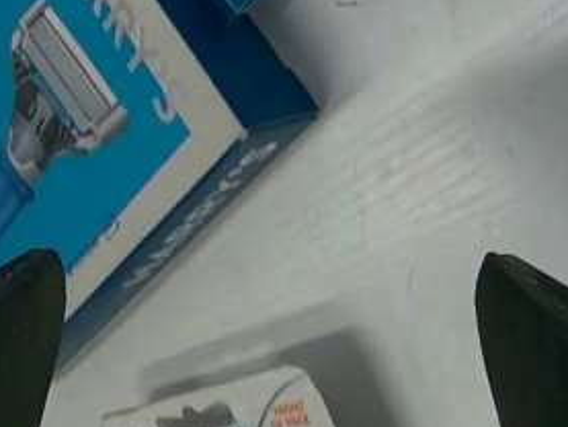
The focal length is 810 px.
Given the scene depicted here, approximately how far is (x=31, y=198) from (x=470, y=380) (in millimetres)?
143

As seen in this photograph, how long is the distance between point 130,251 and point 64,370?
11.3 centimetres

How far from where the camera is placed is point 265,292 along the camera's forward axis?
0.253 metres

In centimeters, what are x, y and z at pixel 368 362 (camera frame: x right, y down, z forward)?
(2.4, 4.2, 23.7)

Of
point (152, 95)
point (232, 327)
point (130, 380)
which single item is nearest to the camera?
point (152, 95)

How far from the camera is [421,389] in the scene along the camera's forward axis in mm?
229

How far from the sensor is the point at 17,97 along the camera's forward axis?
247mm

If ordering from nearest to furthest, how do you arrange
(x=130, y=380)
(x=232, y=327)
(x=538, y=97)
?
1. (x=538, y=97)
2. (x=232, y=327)
3. (x=130, y=380)

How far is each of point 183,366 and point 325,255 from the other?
78 mm

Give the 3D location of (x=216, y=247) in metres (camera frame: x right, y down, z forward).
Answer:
(-0.022, 0.011, 0.261)

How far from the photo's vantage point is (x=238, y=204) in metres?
0.251

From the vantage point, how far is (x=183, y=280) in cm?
27.3

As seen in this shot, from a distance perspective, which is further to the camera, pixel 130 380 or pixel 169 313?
pixel 130 380

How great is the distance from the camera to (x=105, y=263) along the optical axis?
0.796 feet

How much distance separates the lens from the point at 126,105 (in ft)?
0.723

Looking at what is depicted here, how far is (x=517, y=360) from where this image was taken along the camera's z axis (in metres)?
0.124

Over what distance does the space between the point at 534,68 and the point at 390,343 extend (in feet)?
0.286

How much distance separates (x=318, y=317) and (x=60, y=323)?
10.8 cm

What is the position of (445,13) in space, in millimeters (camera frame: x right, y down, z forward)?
(40, -49, 196)

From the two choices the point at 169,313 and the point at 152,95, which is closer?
the point at 152,95

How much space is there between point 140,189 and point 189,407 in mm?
75

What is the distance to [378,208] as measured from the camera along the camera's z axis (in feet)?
0.728

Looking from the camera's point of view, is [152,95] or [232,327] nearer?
[152,95]
